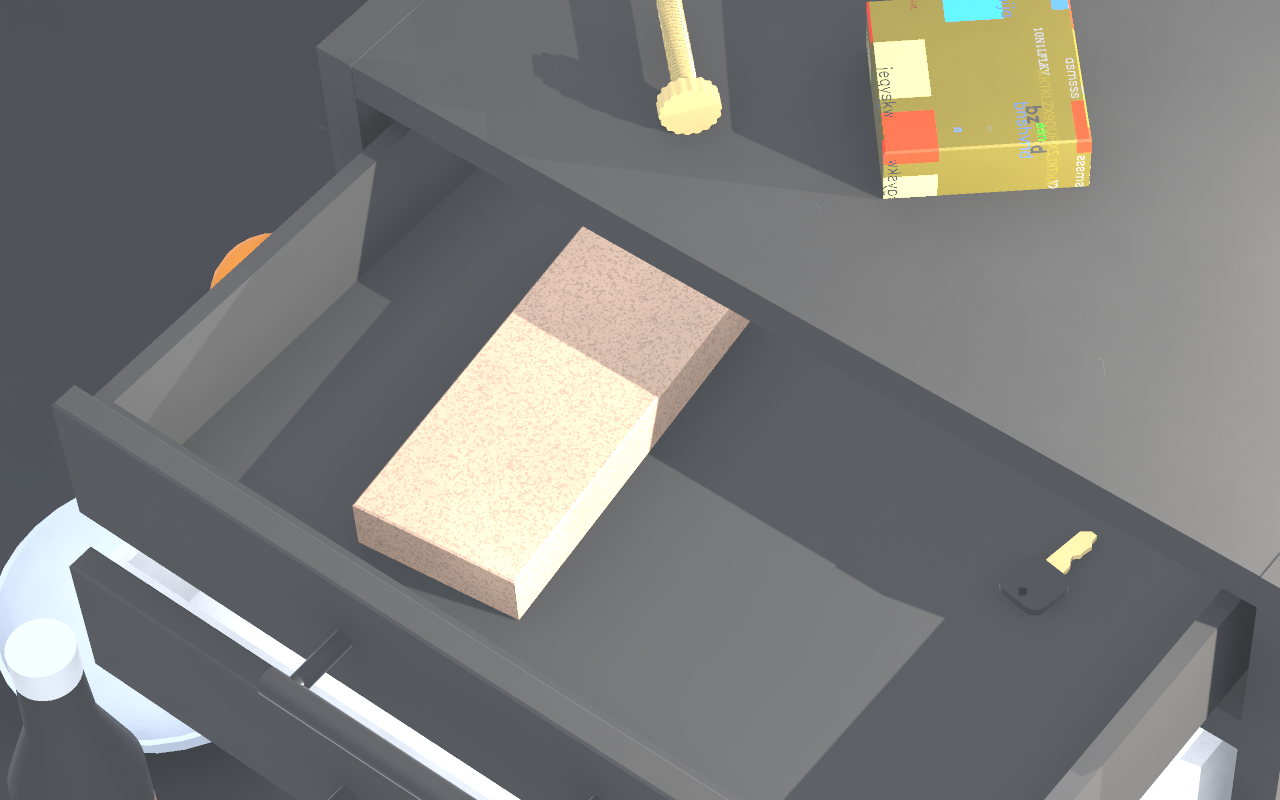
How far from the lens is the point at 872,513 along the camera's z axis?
1425 millimetres

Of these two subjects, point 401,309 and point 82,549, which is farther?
point 82,549

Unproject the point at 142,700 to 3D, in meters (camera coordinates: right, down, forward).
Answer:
(-0.239, 0.144, 1.832)

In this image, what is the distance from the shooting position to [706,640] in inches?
54.79

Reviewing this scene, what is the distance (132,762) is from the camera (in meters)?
1.635

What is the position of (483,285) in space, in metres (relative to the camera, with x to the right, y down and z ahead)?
(-0.062, -0.045, 1.505)

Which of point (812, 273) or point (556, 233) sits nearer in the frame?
point (812, 273)

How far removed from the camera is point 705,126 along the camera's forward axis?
1433 mm

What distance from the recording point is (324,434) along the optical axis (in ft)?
4.793

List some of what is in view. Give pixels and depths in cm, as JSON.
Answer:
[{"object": "key", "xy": [1044, 576], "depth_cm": 139.8}]

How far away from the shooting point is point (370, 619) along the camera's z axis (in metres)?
1.335

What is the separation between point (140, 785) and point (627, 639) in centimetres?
33.2

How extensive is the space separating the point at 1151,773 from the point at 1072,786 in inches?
2.63

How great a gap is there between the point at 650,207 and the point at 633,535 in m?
0.123

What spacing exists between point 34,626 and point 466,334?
0.237 meters

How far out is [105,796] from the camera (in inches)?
63.92

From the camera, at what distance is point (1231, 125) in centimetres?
142.6

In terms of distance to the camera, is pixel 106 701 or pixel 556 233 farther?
pixel 106 701
